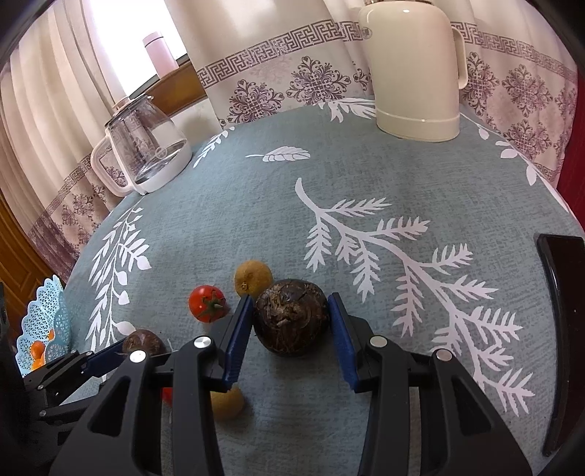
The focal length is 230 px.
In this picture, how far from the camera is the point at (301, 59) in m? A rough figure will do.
0.36 m.

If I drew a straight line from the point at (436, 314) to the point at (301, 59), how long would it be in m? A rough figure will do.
0.50 m.

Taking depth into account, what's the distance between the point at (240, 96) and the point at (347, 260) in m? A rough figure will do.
0.47 m.

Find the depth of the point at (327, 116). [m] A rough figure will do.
0.33 m.

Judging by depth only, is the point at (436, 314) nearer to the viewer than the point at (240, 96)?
Yep.

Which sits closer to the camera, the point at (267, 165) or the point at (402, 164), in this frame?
The point at (402, 164).

